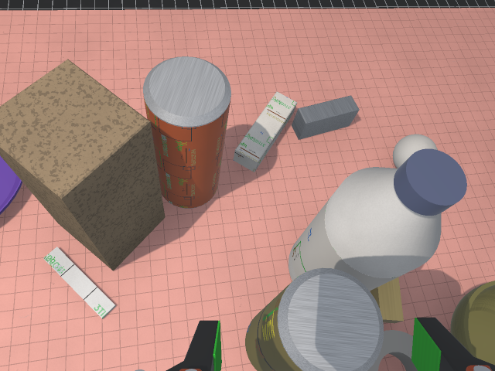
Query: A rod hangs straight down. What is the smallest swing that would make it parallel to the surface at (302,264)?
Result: Around 0°.
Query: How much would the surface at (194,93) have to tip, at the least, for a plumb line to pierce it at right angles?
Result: Around 0°.
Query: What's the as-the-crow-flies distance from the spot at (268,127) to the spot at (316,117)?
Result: Around 1.8 in.
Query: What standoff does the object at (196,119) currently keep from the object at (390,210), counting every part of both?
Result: Around 3.2 in.
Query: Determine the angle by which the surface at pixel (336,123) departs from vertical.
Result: Around 0°.
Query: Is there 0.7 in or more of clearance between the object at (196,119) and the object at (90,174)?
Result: No.
